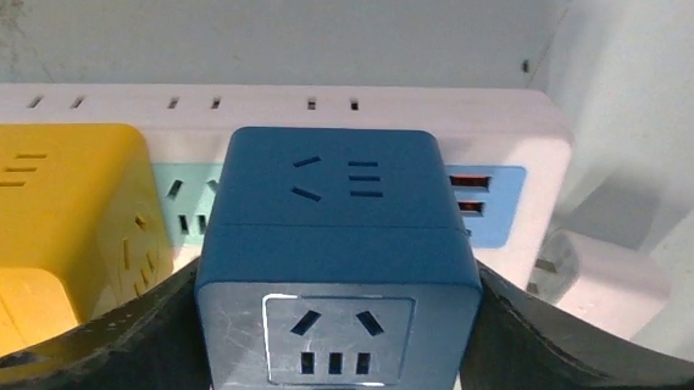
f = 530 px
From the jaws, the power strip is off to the right as seen in the photo.
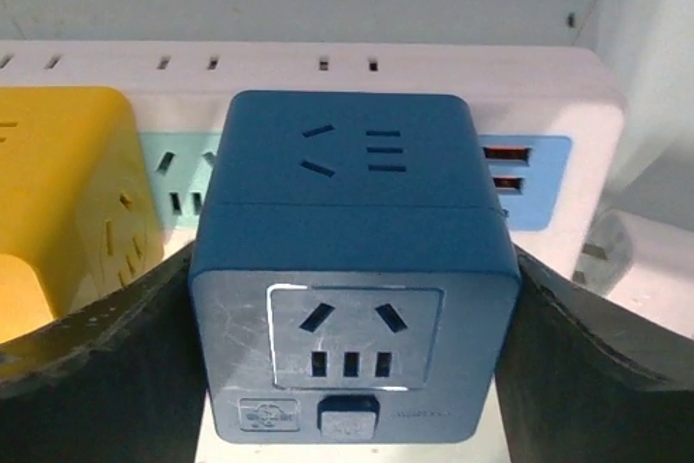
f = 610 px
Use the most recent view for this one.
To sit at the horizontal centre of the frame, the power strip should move left.
